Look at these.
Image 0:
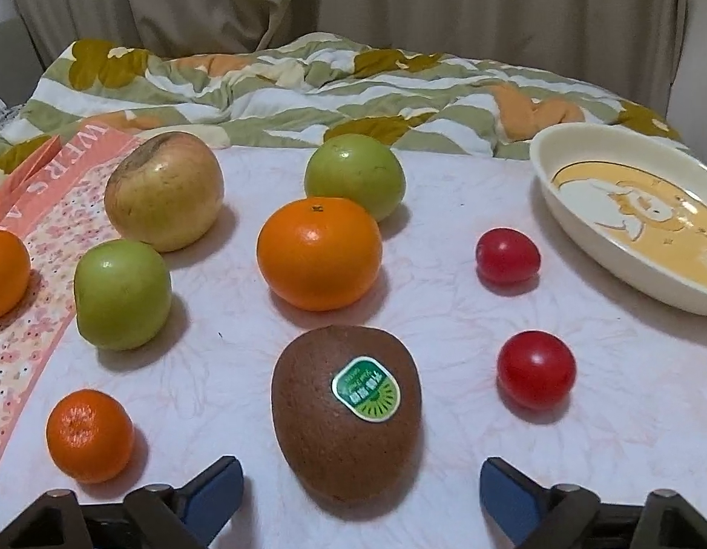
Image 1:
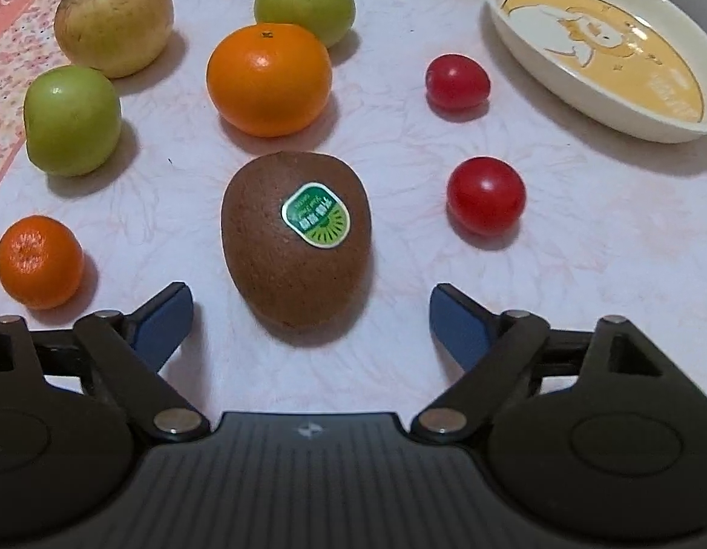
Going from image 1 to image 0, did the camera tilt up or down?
up
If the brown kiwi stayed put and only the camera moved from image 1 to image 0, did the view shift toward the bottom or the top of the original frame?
the top
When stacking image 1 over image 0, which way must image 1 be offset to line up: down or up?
down
